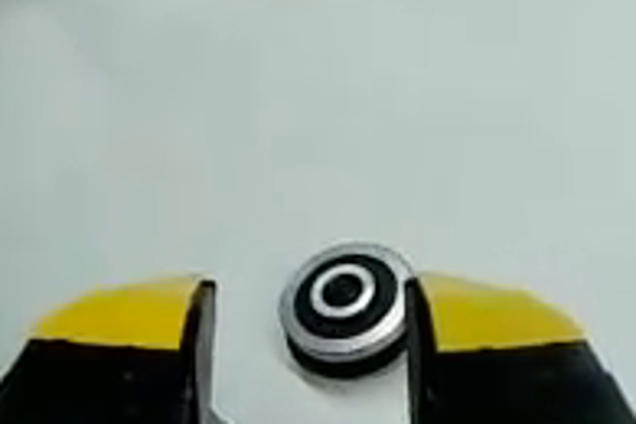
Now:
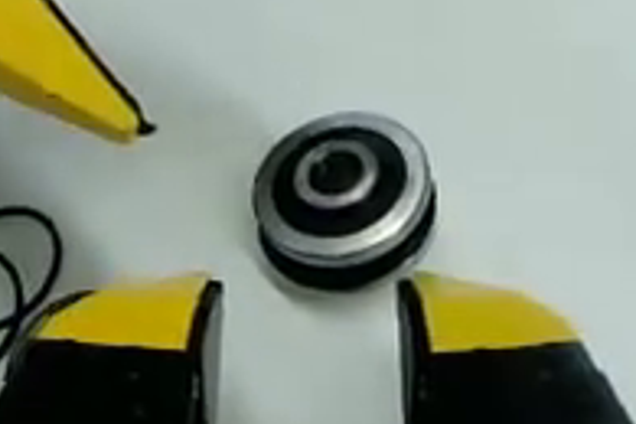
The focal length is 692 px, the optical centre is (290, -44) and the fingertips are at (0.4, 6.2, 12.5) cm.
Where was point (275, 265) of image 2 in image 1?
[296, 360]
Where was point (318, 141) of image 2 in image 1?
[327, 267]
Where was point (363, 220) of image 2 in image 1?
[367, 324]
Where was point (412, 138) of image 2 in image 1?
[402, 260]
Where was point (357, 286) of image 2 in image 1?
[366, 374]
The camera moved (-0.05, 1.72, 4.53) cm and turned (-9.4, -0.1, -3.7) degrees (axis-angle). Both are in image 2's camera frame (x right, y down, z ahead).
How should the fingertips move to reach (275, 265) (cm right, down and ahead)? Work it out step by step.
In image 1: (296, 360)
Lens distortion: too large to triangulate
Estimated depth: about 14.9 cm
Right of the camera: about -0.4 cm
Down from the camera: about 7.2 cm
Offset = (right, down, depth) - fingertips = (-0.4, 7.2, 14.9) - (0.4, 6.2, 12.5) = (-0.8, 1.0, 2.4) cm
Is that point where the fingertips would close? no
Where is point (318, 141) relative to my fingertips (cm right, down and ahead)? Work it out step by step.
In image 1: (327, 267)
Lens distortion: too large to triangulate
Estimated depth: about 16.1 cm
Right of the camera = (x - centre x) * depth / focal length = (318 - 290) * 16.1 / 692 = 0.7 cm
Down from the camera = (y - centre y) * depth / focal length = (141 - (-44)) * 16.1 / 692 = 4.3 cm
Offset = (right, down, depth) - fingertips = (0.7, 4.3, 16.1) - (0.4, 6.2, 12.5) = (0.3, -1.9, 3.6) cm
Is that point where the fingertips would close? no
